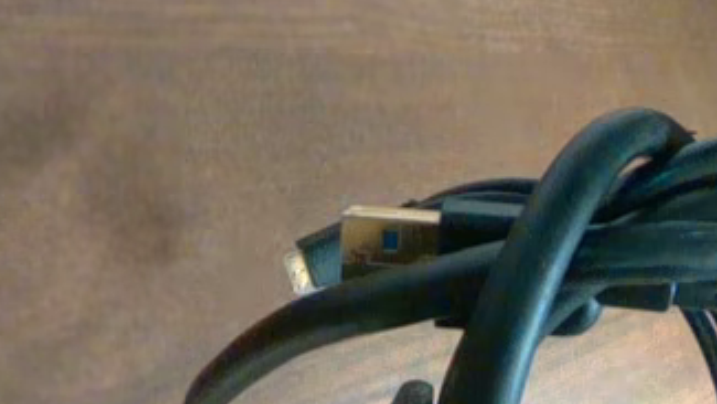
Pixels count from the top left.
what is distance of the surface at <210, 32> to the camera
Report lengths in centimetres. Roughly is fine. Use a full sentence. The range from the camera to the surface at <210, 32> is 31 cm.
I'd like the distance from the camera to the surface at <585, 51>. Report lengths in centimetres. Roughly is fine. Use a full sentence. Along the camera's viewing axis, the surface at <585, 51> is 47 cm out.
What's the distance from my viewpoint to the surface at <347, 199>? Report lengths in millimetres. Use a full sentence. In camera coordinates, the surface at <347, 199> has a depth of 329 mm.
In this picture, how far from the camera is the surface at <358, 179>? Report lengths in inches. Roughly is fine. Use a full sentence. In this image, the depth of the surface at <358, 179> is roughly 13 in.
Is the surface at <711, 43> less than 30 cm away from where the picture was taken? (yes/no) no
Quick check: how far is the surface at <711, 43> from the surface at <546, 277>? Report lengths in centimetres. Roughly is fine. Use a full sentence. The 3D distance between the surface at <711, 43> and the surface at <546, 277> comes to 59 cm.
